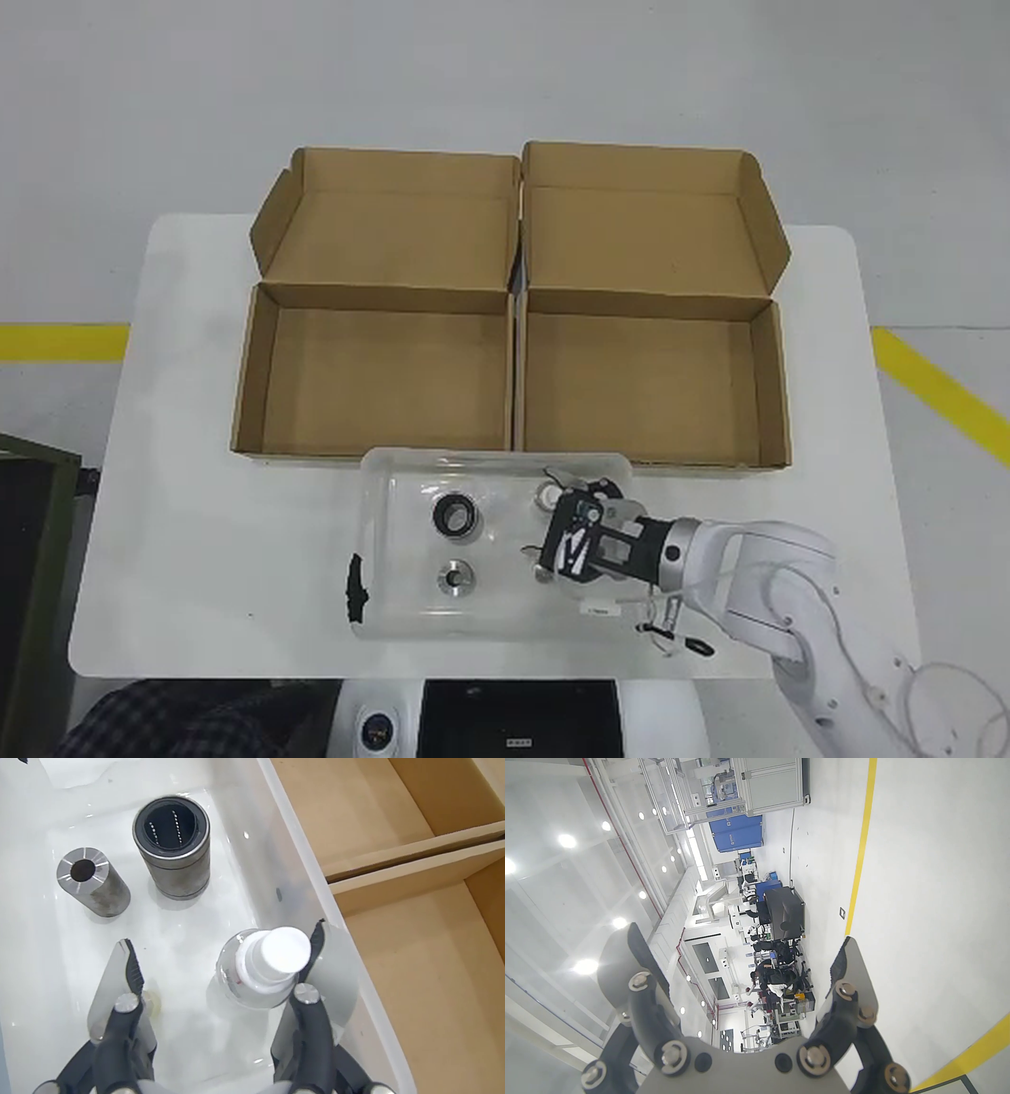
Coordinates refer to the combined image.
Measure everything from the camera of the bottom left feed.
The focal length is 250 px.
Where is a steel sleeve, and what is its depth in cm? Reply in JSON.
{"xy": [95, 882], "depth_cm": 17.5}
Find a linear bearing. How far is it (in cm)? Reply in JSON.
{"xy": [175, 849], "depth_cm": 16.3}
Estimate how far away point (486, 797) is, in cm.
19.6
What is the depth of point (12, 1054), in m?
0.19
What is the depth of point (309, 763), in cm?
26.7
